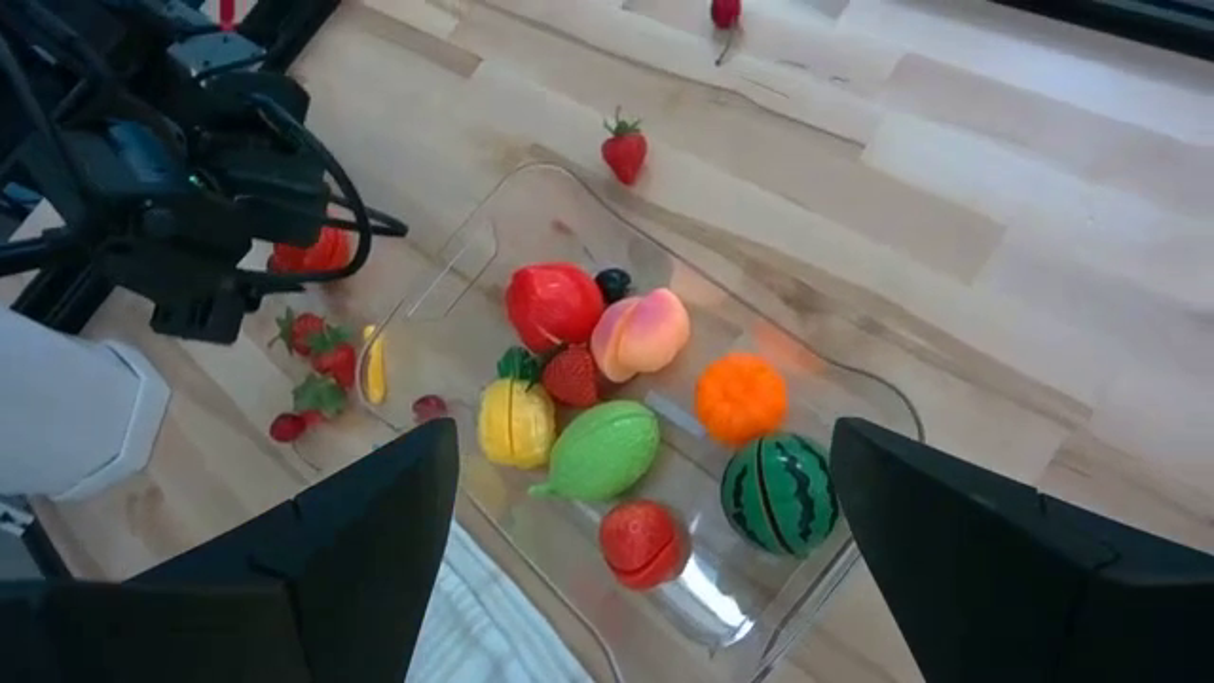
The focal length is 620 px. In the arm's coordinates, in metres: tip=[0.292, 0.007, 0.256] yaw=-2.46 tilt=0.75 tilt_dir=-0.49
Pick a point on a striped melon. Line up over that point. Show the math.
Striped melon: at (778, 486)
Where the gripper would land: (773, 507)
Gap right in the picture ≈ 0.003 m
Gap up in the picture ≈ 0.010 m
Picture right, in the arm's axes = (cos(yaw), sin(yaw)) = (cos(-2.46), sin(-2.46)) = (-0.777, -0.630)
Picture up, in the arm's axes = (-sin(yaw), cos(yaw)) = (0.630, -0.777)
Move = gap right × picture right + gap up × picture up = 0.003 × (-0.777, -0.630) + 0.010 × (0.630, -0.777) = (0.004, -0.010) m
Goal = tip + move = (0.292, 0.007) + (0.004, -0.010) = (0.296, -0.003) m
Distance to move = √(0.004² + (-0.010)²) = 0.011 m
Lined up to begin with (within 0.02 m)? 0.011 < 0.02, so yes
